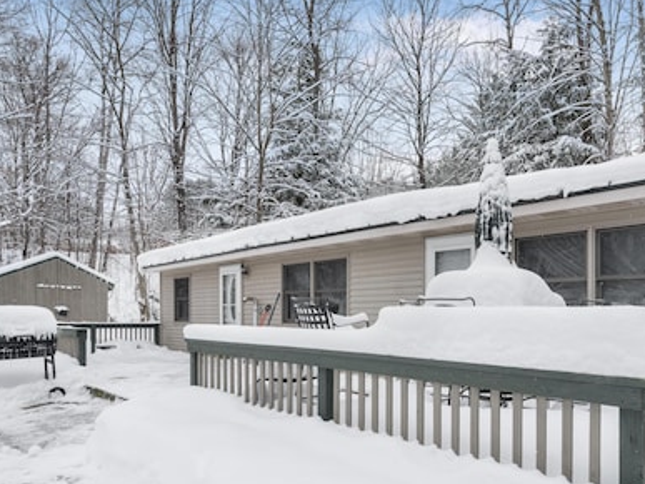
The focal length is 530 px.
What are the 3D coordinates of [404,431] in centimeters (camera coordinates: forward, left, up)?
(313, -50, -113)

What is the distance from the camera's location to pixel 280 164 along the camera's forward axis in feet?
53.9

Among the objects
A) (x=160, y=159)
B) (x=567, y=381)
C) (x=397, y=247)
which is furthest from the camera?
(x=160, y=159)

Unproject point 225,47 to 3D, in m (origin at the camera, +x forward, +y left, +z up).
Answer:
(17.33, 2.97, 6.14)

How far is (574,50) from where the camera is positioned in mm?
10902

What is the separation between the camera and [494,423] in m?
2.68

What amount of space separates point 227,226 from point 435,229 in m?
11.7

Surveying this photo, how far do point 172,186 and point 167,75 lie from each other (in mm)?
3530

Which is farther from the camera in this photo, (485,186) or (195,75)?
(195,75)

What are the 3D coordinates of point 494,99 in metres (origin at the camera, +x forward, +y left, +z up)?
(14.51, -4.87, 4.03)

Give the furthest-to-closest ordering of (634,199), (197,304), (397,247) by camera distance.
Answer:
1. (197,304)
2. (397,247)
3. (634,199)

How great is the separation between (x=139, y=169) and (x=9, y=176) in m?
4.40

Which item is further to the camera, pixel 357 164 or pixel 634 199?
pixel 357 164

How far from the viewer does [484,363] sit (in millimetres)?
2679

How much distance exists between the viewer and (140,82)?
708 inches

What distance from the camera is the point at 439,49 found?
658 inches

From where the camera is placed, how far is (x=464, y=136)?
609 inches

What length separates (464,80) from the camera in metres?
16.1

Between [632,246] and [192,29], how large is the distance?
1625 cm

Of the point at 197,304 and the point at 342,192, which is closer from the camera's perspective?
the point at 197,304

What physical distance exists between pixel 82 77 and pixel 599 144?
15.4m

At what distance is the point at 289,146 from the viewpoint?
16372 millimetres

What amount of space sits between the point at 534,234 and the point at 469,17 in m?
11.3
